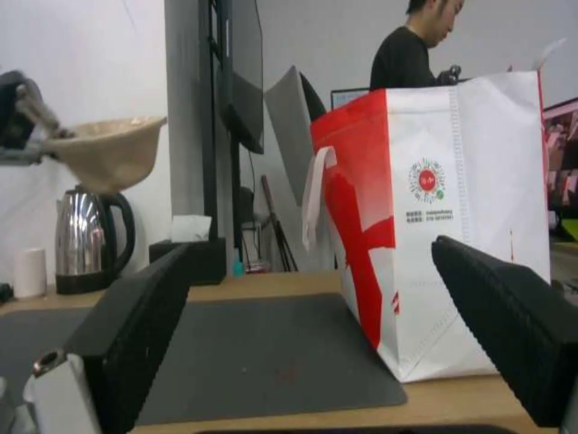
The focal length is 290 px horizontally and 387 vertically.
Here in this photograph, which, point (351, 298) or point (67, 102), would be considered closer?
point (351, 298)

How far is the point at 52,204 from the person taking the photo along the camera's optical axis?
91.9 cm

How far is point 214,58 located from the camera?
3.340 ft

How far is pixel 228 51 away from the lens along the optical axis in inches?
32.94

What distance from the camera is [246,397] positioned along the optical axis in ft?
1.100

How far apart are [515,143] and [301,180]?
1662 mm

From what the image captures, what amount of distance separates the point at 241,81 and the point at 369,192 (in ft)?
2.494

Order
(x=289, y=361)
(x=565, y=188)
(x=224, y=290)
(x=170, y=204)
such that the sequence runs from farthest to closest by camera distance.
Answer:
(x=565, y=188) → (x=170, y=204) → (x=224, y=290) → (x=289, y=361)

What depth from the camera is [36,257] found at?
0.756 metres

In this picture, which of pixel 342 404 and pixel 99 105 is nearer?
pixel 342 404

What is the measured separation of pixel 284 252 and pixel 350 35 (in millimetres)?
1751

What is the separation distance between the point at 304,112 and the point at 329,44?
4.516 ft

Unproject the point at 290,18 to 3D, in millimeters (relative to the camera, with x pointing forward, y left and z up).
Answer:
(2747, -9, 1407)

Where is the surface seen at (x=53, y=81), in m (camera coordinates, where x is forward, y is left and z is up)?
(0.891, 0.725, 0.315)

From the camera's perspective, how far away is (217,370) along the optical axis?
0.396 m

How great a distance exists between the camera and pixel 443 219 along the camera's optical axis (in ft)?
1.130

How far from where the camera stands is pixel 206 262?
828mm

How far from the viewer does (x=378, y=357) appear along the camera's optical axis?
40.9cm

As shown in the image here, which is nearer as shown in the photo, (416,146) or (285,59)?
(416,146)

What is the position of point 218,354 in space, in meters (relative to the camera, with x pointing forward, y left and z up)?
(0.441, 0.107, -0.154)

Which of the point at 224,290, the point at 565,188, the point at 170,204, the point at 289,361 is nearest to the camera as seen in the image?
the point at 289,361

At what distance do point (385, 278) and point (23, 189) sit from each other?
1.109 meters

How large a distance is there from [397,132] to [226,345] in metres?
0.346
